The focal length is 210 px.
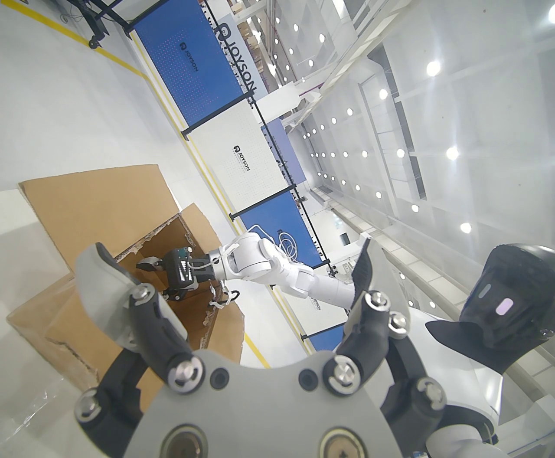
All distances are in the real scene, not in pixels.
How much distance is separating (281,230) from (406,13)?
202.05 inches

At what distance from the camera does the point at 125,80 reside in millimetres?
2032

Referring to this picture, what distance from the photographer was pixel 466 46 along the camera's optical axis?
313.5 cm

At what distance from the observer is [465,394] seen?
0.331 meters

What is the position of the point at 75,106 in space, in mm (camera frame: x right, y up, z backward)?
(-1274, 852, -1290)

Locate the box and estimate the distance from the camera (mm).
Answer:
(100, 195), 281 mm

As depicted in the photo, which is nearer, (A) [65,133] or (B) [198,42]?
(A) [65,133]

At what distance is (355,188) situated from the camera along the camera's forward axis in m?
8.157

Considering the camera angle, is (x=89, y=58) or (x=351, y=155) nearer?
(x=89, y=58)

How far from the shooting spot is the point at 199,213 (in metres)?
0.615

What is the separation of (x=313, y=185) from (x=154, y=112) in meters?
6.942

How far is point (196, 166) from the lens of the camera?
9.682 feet

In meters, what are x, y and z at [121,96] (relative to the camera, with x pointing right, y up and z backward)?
(-1.353, 1.280, -1.853)

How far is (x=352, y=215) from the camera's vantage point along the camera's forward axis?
26.237ft

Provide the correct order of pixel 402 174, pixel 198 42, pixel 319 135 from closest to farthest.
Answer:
pixel 198 42
pixel 402 174
pixel 319 135

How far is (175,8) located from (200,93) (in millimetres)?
1007

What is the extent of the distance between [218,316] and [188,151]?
9.529 ft

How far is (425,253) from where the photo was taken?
6.028m
